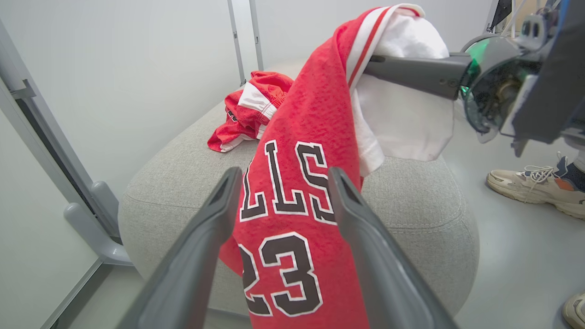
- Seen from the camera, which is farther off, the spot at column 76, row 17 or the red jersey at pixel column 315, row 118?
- the spot at column 76, row 17
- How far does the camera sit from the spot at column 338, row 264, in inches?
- approx. 6.5 in
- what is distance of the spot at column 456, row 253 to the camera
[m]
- approx. 0.253 m
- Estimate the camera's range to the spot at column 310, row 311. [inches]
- approx. 6.9 in
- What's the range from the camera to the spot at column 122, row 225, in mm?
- approx. 359 mm
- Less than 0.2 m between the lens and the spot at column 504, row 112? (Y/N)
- Y
